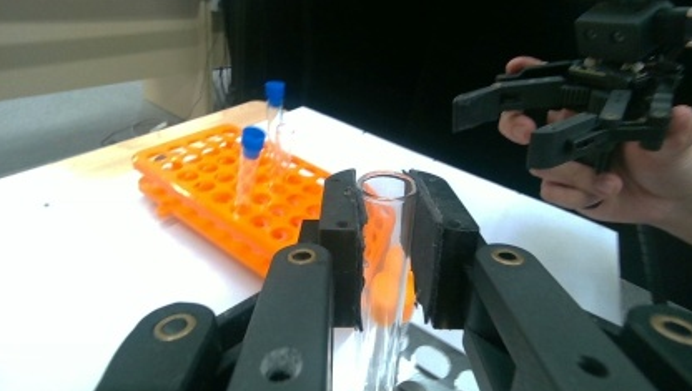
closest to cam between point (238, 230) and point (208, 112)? I'd say point (238, 230).
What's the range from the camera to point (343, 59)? About 125.6 centimeters from the camera.
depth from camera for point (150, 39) The depth is 149.5 centimeters.
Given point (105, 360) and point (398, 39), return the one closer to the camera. The nearer one is point (105, 360).
